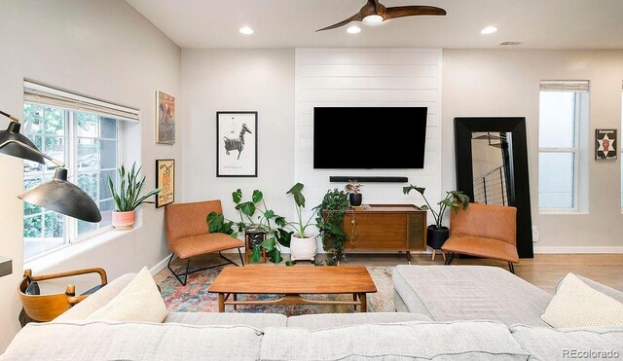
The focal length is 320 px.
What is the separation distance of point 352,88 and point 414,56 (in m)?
0.89

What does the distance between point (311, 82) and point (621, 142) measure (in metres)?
4.26

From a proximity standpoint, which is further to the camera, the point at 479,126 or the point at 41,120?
the point at 479,126

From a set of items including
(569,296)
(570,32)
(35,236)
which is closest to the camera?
(569,296)

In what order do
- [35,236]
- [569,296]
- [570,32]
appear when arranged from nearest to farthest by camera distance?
[569,296], [35,236], [570,32]

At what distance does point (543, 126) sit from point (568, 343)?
14.3 ft

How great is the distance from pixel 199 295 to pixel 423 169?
308cm

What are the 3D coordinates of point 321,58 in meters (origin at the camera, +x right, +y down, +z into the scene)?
(0.13, -1.58, 4.21)

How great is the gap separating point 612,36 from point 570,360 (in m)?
4.55

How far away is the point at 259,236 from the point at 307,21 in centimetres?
249

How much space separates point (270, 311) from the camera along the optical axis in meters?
2.70

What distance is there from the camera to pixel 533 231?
170 inches

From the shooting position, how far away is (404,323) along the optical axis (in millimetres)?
1117

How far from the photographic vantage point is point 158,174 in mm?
3605

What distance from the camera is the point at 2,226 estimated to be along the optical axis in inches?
70.6

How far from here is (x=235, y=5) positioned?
3.01m

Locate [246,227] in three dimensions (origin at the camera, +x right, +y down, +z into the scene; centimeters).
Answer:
(-83, 60, 414)

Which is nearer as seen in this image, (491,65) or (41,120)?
(41,120)

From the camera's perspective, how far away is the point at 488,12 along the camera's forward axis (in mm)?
3176

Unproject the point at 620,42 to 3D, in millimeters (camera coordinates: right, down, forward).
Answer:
(3803, -1701, 3994)

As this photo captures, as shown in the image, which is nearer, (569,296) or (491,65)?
(569,296)

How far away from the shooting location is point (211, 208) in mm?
4027

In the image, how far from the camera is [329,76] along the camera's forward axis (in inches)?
166
